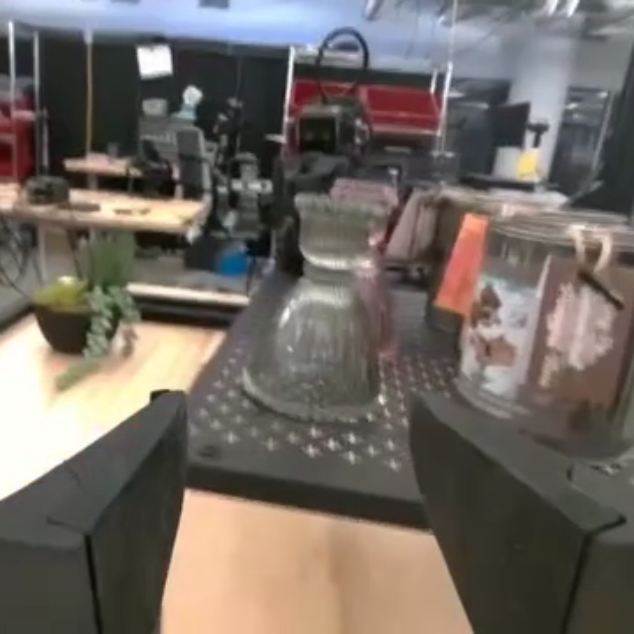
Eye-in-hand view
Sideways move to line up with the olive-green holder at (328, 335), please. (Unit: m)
0.023 m to the right
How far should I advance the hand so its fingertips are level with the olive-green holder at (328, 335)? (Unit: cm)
13.6 cm
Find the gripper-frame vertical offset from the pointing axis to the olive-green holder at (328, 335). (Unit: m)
0.035 m down
